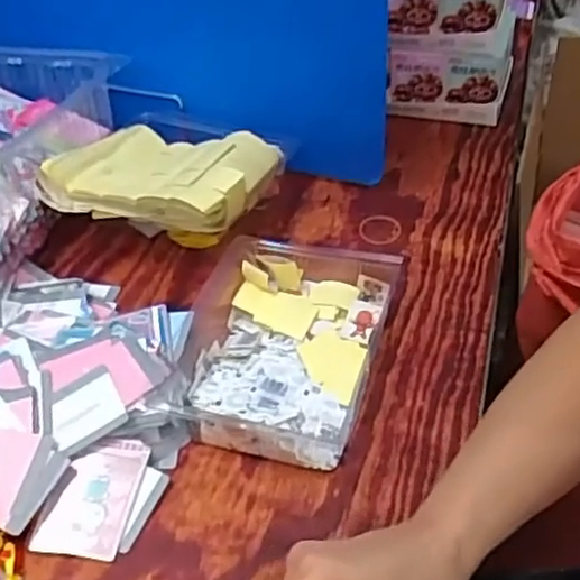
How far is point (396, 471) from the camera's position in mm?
564

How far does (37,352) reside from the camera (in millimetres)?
652

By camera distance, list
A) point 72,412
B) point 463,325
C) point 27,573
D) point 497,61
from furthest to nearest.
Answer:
1. point 497,61
2. point 463,325
3. point 72,412
4. point 27,573

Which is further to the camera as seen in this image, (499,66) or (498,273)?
(499,66)

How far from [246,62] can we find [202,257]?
543 millimetres

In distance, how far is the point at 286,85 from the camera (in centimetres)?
126.3

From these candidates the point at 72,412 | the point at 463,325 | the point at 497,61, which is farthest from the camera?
the point at 497,61

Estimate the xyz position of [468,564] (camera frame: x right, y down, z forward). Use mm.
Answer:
(93, 143, 383)

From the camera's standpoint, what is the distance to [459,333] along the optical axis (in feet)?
2.156

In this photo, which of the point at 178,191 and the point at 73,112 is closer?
the point at 178,191

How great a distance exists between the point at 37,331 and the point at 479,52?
56.2 cm

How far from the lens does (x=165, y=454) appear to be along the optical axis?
0.596 meters

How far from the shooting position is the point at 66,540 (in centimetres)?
54.5

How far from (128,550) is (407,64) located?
0.621 metres

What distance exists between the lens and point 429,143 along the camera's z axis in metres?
0.888

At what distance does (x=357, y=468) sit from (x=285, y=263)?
0.665ft

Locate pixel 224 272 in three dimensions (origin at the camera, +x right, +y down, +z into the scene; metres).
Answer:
(-0.059, -0.017, 0.679)

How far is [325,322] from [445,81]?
1.272 feet

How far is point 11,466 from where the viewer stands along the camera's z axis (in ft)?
1.840

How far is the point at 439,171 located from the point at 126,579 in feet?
1.756

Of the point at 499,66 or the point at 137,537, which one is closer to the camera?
the point at 137,537

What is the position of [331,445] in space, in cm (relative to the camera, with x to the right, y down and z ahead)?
(3.3, 12.1, 57.3)

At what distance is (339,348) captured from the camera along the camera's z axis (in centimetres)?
63.1
